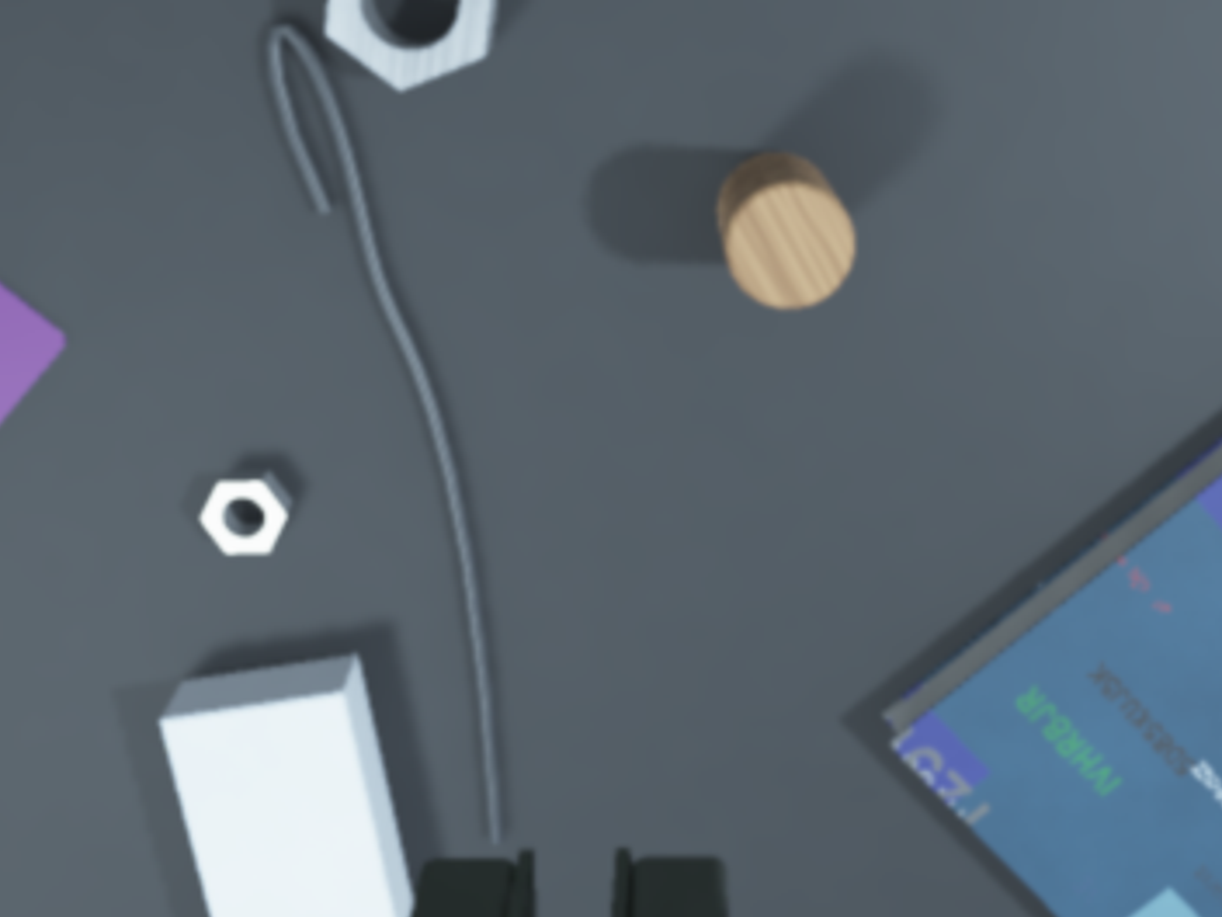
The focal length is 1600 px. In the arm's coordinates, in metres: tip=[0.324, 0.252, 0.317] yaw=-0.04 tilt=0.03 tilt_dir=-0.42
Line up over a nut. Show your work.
Nut: at (366, 22)
Going straight down, the gripper lands at: (620, 199)
Offset right in the image ≈ -0.061 m
Offset up in the image ≈ 0.048 m
Image right, in the arm's axes = (cos(yaw), sin(yaw)) = (cos(-0.04), sin(-0.04)) = (0.999, -0.040)
Image up, in the arm's axes = (-sin(yaw), cos(yaw)) = (0.040, 0.999)
Move = offset right * image right + offset up * image up = -0.061 * (0.999, -0.040) + 0.048 * (0.040, 0.999) = (-0.059, 0.050) m
New position = tip + move = (0.324, 0.252) + (-0.059, 0.050) = (0.265, 0.302) m
Distance to move = sqrt((-0.059)^2 + 0.050^2) = 0.077 m
Lined up already (within 0.02 m)? 0.077 >= 0.02, so no
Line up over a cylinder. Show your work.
Cylinder: at (782, 230)
Going straight down, the gripper lands at: (620, 199)
Offset right in the image ≈ 0.039 m
Offset up in the image ≈ 0.000 m
Image right, in the arm's axes = (cos(yaw), sin(yaw)) = (cos(-0.04), sin(-0.04)) = (0.999, -0.040)
Image up, in the arm's axes = (-sin(yaw), cos(yaw)) = (0.040, 0.999)
Move = offset right * image right + offset up * image up = 0.039 * (0.999, -0.040) + 0.000 * (0.040, 0.999) = (0.039, -0.002) m
New position = tip + move = (0.324, 0.252) + (0.039, -0.002) = (0.363, 0.250) m
Distance to move = sqrt(0.039^2 + (-0.002)^2) = 0.039 m
Lined up already (within 0.02 m)? 0.039 >= 0.02, so no
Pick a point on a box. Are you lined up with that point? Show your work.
Box: at (289, 818)
Going straight down, the gripper lands at: (620, 199)
Offset right in the image ≈ -0.093 m
Offset up in the image ≈ -0.167 m
Image right, in the arm's axes = (cos(yaw), sin(yaw)) = (cos(-0.04), sin(-0.04)) = (0.999, -0.040)
Image up, in the arm's axes = (-sin(yaw), cos(yaw)) = (0.040, 0.999)
Move = offset right * image right + offset up * image up = -0.093 * (0.999, -0.040) + (-0.167) * (0.040, 0.999) = (-0.100, -0.163) m
New position = tip + move = (0.324, 0.252) + (-0.100, -0.163) = (0.224, 0.089) m
Distance to move = sqrt((-0.100)^2 + (-0.163)^2) = 0.191 m
Lined up (within 0.02 m)? 0.191 >= 0.02, so no
